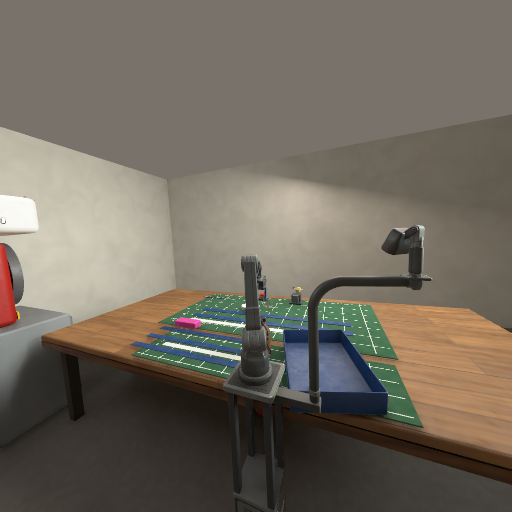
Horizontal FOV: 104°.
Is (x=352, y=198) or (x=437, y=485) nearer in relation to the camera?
(x=437, y=485)

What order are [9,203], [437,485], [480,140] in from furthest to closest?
1. [480,140]
2. [9,203]
3. [437,485]

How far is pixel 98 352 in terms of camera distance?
51.16 inches

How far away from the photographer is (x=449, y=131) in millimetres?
2801

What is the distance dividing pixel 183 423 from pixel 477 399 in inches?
71.17

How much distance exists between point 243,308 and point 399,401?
124.2cm

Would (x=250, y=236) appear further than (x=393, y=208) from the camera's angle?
Yes

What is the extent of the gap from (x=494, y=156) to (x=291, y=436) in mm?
4122

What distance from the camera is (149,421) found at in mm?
1600

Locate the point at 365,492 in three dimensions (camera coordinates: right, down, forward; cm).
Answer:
(60.6, 130.9, 110.5)

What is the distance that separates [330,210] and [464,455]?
10.600 ft

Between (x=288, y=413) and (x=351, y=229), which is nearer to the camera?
(x=288, y=413)

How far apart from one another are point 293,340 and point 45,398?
2.123 m

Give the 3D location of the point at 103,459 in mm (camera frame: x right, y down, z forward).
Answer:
(-1019, 1360, 1334)

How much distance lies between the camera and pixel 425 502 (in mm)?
1054

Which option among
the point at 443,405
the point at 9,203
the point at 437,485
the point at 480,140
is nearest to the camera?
the point at 443,405

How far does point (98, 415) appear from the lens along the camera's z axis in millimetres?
1677

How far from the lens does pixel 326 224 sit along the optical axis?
3516mm

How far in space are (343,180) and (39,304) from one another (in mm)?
4785

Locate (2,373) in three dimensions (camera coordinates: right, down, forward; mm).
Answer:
(-1830, 848, 1441)

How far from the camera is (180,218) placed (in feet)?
15.269

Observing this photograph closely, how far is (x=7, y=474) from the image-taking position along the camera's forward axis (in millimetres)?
1271

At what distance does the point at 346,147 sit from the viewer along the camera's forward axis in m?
3.278
